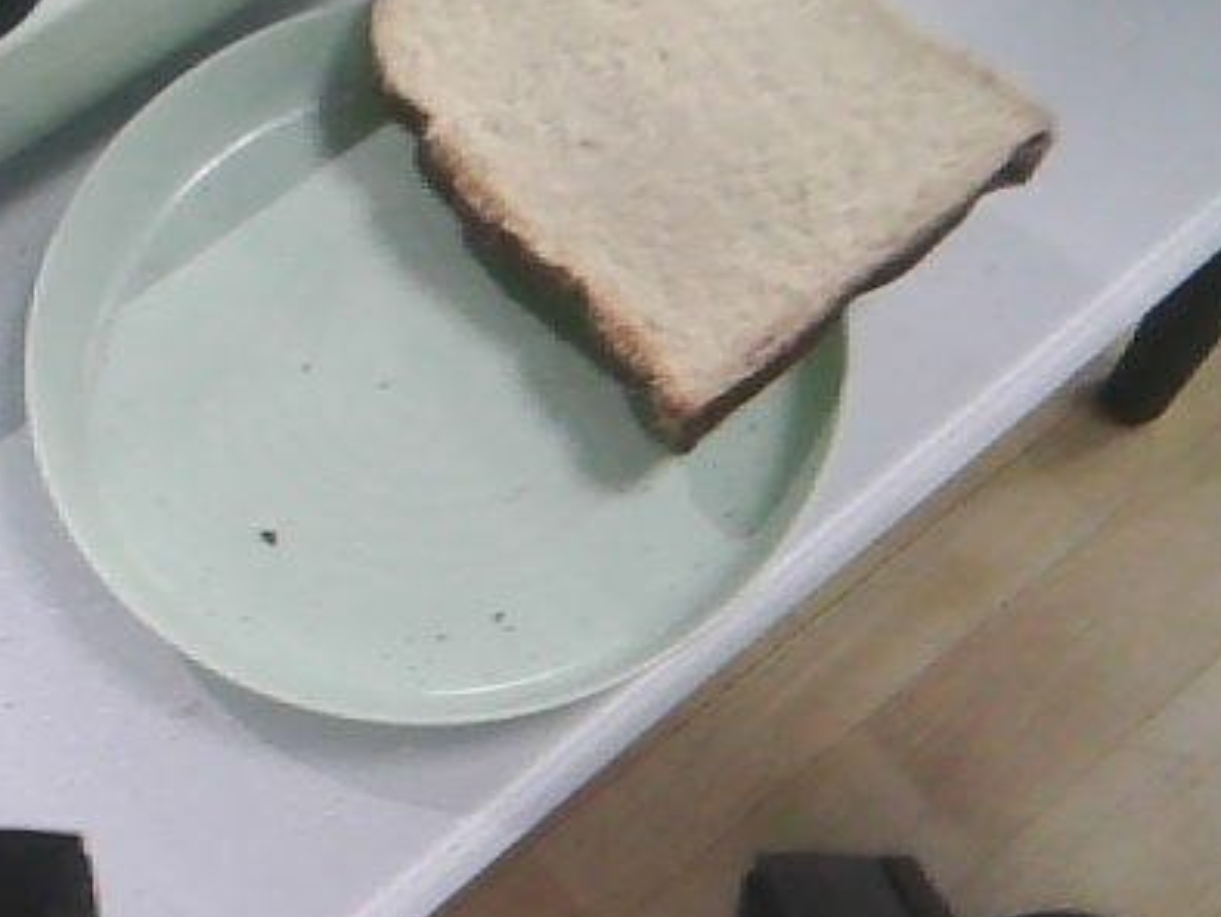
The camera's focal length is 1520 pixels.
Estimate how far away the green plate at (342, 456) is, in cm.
35.4
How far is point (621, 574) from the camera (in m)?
0.34
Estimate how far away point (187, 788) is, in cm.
32.8
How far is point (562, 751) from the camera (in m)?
0.33
